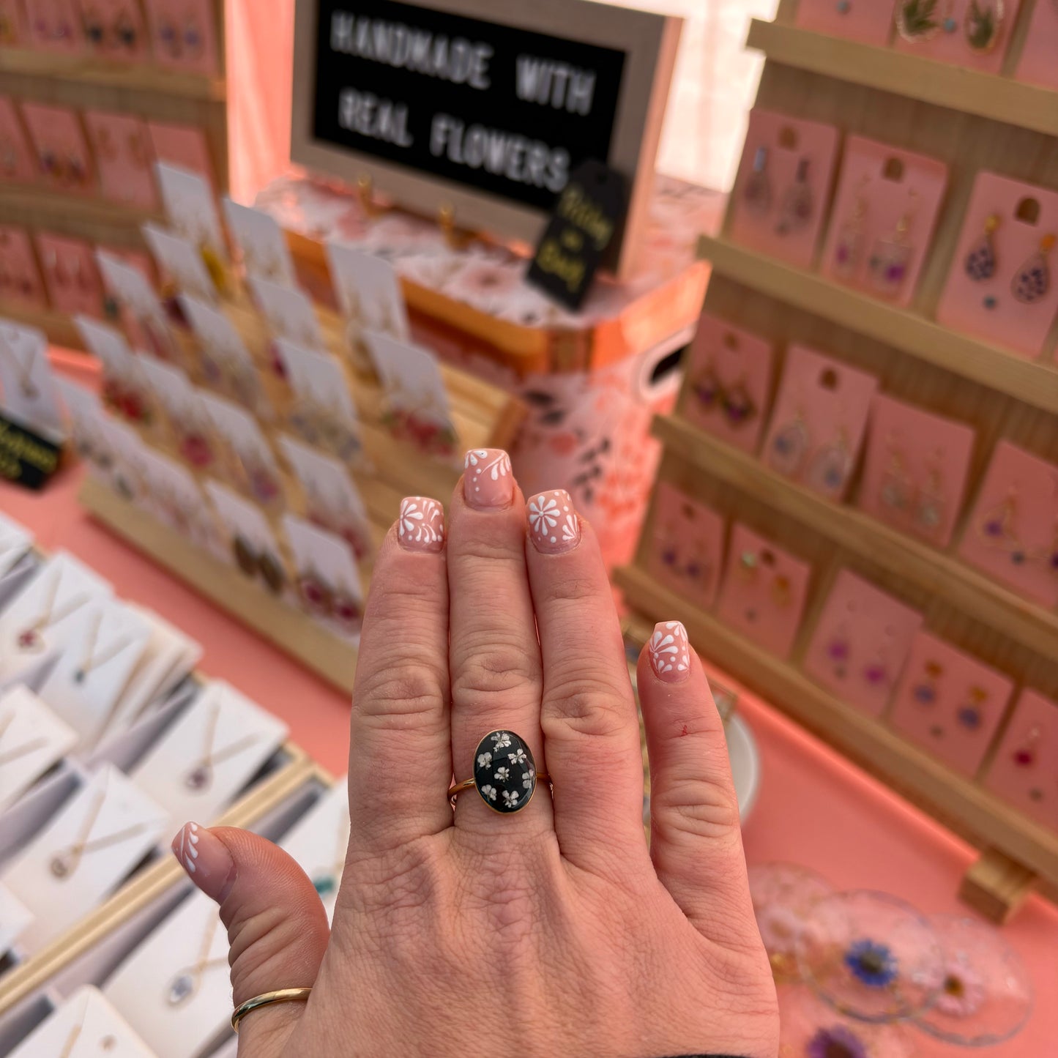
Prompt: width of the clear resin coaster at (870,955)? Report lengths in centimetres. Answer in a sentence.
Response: From the image, the width of the clear resin coaster at (870,955) is estimated at 8.2cm.

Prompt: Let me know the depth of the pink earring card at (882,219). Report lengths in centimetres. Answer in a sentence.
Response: From where the picture was taken, the pink earring card at (882,219) is about 77.0cm away.

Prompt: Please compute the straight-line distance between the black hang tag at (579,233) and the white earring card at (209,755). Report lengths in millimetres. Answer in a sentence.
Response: Between the black hang tag at (579,233) and the white earring card at (209,755), the distance is 393mm.

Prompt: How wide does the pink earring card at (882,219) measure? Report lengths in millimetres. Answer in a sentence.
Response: The physical width of the pink earring card at (882,219) comes out to 53mm.

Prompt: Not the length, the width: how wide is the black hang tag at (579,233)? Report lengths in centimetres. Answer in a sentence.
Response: From the image, the width of the black hang tag at (579,233) is estimated at 4.5cm.

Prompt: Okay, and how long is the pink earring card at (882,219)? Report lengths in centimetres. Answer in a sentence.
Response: The maximum extent of the pink earring card at (882,219) is roughly 7.8cm.

